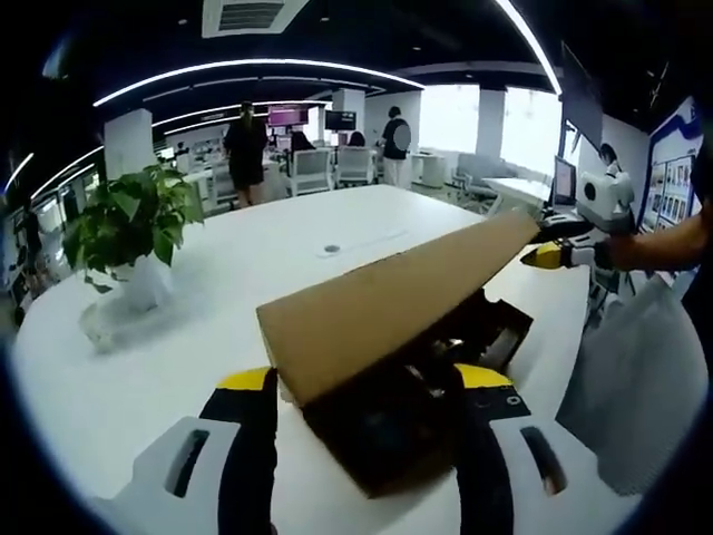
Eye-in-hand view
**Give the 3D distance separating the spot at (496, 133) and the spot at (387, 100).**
337cm

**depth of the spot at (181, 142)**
424cm

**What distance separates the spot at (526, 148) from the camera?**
340cm

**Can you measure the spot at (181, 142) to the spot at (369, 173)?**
548cm

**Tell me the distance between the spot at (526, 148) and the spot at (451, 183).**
184cm

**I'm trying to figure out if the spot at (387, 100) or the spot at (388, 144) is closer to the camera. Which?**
The spot at (388, 144)

